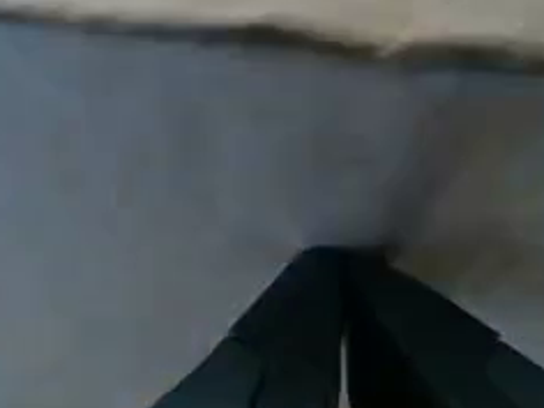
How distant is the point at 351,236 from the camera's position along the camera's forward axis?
110 mm

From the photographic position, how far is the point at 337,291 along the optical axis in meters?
0.091

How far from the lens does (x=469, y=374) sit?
0.224 feet

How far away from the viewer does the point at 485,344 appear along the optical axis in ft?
0.246

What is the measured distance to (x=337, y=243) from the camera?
0.368 feet

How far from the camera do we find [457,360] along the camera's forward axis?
0.071 m
